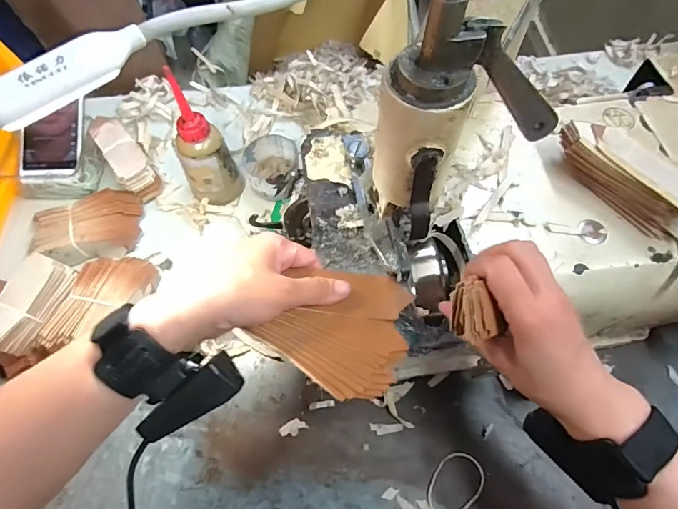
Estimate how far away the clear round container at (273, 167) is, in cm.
53.1
